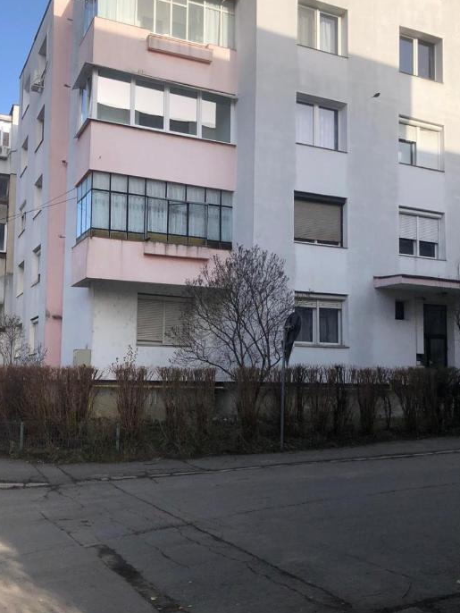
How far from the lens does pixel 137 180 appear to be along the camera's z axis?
20018 millimetres

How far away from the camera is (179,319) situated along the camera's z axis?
2034 cm

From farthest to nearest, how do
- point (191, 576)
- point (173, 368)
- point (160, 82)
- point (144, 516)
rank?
1. point (160, 82)
2. point (173, 368)
3. point (144, 516)
4. point (191, 576)

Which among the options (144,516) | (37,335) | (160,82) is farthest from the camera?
(37,335)

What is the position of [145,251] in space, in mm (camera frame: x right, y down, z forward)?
(-2429, -1568, 19604)

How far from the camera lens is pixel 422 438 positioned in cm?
1779

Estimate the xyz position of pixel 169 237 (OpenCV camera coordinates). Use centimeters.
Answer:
(-179, -203, 2017)

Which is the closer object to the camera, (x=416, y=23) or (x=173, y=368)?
(x=173, y=368)

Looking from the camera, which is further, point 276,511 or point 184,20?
point 184,20

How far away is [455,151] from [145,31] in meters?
11.5

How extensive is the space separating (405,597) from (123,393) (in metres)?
9.89

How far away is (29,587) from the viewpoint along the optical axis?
624 centimetres

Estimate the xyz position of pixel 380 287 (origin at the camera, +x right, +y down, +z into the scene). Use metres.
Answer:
(4.78, -0.61, 22.05)

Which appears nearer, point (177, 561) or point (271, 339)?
point (177, 561)

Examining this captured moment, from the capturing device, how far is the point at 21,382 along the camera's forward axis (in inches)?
580

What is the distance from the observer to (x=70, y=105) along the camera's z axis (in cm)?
2399

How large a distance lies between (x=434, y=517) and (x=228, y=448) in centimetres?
695

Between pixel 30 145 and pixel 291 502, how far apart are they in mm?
24120

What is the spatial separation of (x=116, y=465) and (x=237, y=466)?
8.03 feet

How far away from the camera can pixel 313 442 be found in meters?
16.3

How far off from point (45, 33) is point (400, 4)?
544 inches

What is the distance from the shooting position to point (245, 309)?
17164 mm

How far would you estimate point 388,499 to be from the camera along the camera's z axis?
10.2 metres
